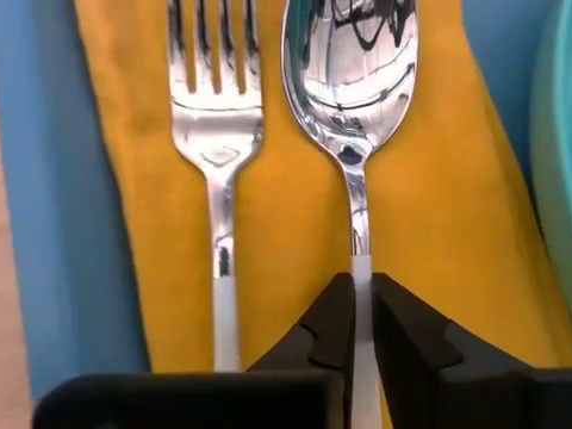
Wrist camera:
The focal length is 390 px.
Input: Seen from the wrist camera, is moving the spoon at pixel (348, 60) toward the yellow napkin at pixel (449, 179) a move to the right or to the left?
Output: Right
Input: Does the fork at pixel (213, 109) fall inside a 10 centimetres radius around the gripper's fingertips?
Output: Yes
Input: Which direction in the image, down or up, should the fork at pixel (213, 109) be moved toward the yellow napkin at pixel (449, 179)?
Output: Down
